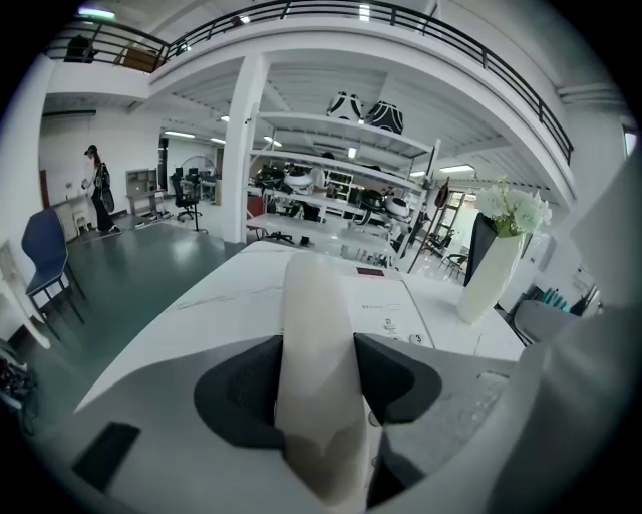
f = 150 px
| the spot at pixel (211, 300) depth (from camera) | 7.1 inches |
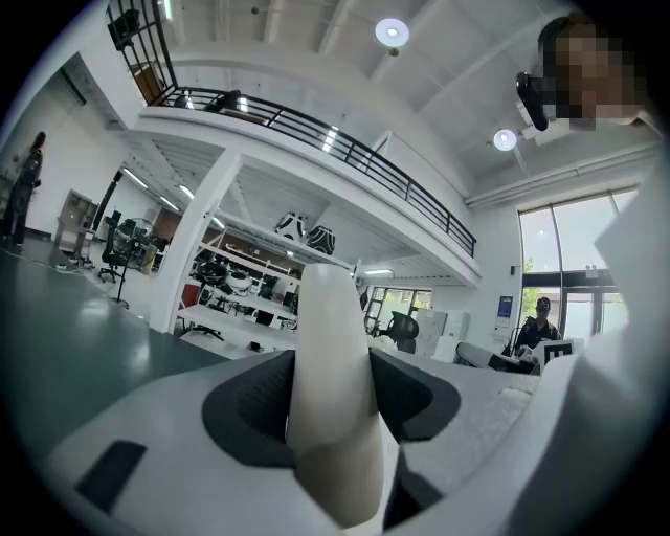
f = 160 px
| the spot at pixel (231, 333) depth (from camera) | 62.5 inches |
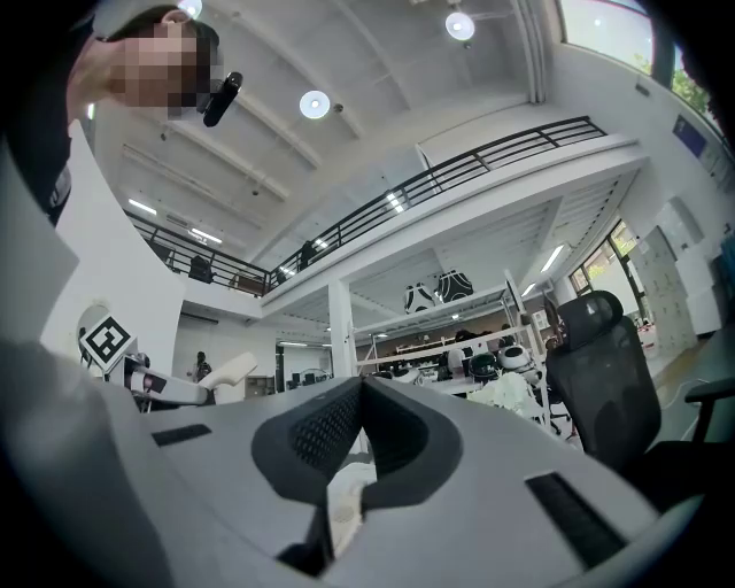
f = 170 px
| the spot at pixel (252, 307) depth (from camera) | 140.1 inches |
